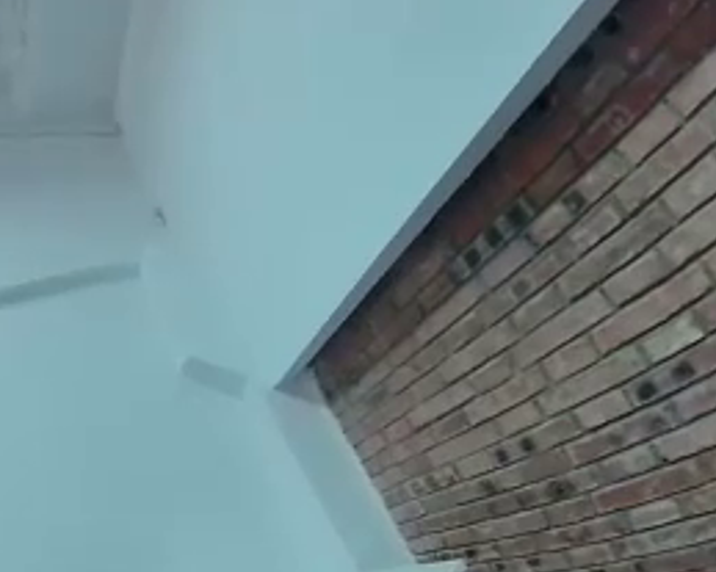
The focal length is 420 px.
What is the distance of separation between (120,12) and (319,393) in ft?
5.81

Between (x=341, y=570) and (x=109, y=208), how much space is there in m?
1.60

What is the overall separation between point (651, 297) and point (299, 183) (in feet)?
2.53

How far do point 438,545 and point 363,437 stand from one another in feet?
1.27

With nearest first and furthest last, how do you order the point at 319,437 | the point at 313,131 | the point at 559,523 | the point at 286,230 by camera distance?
1. the point at 559,523
2. the point at 313,131
3. the point at 286,230
4. the point at 319,437

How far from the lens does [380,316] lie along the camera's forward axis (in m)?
1.11

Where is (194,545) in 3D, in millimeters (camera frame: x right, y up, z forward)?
(-447, -728, 967)

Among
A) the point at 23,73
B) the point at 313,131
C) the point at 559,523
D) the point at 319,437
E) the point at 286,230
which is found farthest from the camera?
the point at 23,73

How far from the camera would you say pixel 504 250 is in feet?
2.81

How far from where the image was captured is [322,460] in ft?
3.94

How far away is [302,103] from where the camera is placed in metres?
0.98

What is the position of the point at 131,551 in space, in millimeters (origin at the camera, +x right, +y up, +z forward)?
(-601, -704, 865)

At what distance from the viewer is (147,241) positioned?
1.42 meters

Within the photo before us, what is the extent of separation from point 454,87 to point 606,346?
519 mm

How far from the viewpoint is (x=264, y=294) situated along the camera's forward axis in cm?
121.8

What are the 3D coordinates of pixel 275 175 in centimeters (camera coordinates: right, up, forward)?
(-20.7, 29.2, 109.5)

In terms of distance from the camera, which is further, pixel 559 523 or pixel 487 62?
pixel 559 523

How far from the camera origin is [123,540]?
0.87 m

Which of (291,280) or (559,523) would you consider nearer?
(559,523)

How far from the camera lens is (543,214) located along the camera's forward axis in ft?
2.60

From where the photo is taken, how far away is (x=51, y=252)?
127.5cm

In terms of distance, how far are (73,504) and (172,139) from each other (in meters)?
1.30
